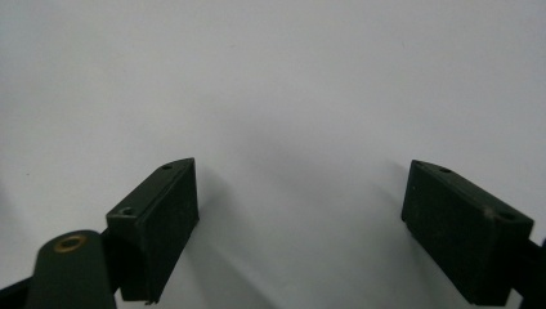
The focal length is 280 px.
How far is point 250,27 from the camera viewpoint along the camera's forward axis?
0.154 m

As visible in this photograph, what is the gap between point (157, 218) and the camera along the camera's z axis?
0.065 metres

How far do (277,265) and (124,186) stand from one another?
0.219 feet

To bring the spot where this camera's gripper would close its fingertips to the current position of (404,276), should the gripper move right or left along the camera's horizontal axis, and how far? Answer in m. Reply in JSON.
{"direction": "right", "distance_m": 0.037}

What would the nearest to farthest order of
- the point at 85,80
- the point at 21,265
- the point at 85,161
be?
the point at 21,265, the point at 85,161, the point at 85,80

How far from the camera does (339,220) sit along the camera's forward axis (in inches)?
4.11

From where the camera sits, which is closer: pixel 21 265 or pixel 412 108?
pixel 21 265

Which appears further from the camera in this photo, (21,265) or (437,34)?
(437,34)

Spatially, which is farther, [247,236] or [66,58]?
[66,58]

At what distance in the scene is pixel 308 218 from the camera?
0.344 ft

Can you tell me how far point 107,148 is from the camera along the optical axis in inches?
4.60

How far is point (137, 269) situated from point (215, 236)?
1.64 inches

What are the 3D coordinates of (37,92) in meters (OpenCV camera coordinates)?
(-0.111, -0.029, 0.131)

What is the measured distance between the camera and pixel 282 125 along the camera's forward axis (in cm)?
12.4

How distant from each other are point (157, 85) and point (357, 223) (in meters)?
0.109

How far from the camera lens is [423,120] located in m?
0.125

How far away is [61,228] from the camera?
0.102m

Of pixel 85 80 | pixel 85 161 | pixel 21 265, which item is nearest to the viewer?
pixel 21 265

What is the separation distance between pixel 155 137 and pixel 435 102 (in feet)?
0.420

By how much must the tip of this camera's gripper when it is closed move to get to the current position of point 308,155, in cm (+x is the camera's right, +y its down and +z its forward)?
(0.6, -0.6, 0.5)

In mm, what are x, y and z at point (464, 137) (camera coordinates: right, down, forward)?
(83, -7, 121)

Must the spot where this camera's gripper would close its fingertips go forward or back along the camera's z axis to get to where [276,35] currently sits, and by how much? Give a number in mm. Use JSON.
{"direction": "forward", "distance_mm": 39}

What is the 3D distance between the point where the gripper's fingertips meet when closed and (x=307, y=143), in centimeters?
1.5

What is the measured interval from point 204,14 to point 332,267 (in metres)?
0.147

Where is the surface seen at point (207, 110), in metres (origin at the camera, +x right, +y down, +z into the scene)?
(-0.029, -0.020, 0.127)

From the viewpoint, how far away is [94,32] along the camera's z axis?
0.498 feet

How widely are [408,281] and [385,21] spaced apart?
135mm
